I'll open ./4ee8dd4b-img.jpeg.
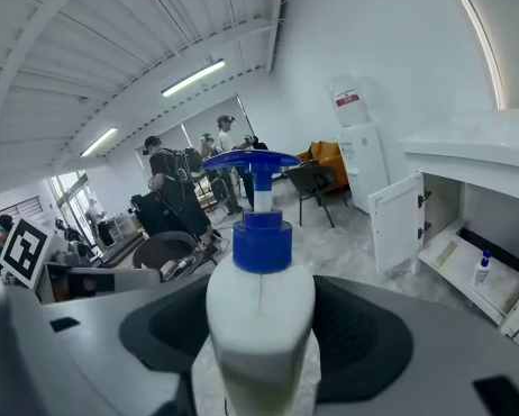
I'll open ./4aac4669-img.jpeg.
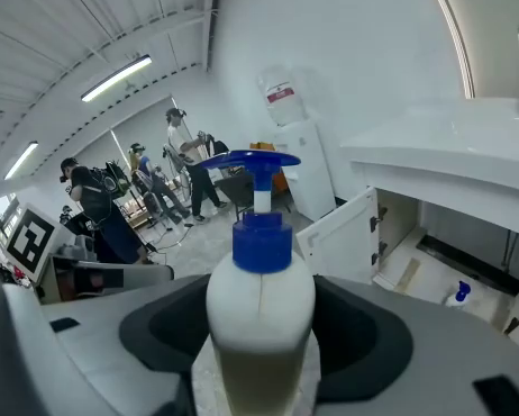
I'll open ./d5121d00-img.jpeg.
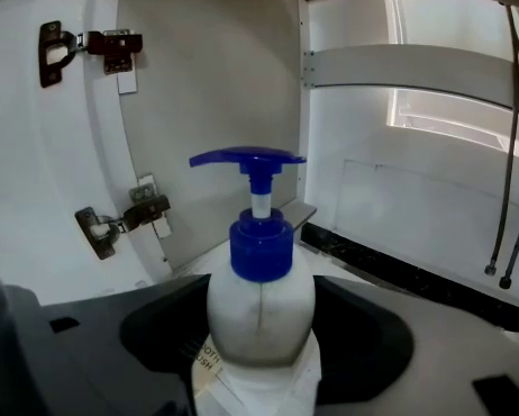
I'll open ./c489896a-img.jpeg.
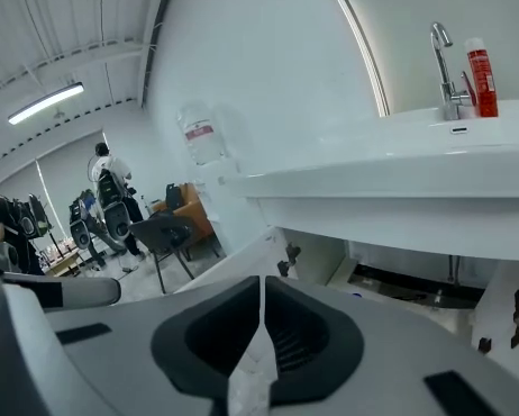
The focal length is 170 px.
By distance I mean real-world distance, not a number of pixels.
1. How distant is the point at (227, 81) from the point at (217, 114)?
Roughly 30 cm in a straight line.
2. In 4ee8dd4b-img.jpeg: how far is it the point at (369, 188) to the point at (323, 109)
142 cm
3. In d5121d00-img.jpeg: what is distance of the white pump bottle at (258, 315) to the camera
Looks like 7 cm.
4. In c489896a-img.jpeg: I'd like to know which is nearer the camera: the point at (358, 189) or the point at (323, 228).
Closer: the point at (358, 189)
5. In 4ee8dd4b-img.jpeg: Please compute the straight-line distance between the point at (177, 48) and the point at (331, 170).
Best guess: 283 cm.
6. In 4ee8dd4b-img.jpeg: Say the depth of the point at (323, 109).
Around 213 cm.
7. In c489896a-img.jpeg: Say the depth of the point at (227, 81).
The point at (227, 81) sits about 99 cm away.
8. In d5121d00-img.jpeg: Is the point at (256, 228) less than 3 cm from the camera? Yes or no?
No.
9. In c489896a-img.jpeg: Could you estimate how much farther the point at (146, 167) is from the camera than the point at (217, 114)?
That's about 207 cm.
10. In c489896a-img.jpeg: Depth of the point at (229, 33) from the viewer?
Looks like 77 cm.
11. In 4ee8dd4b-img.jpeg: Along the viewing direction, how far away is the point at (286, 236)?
It's 7 cm away.
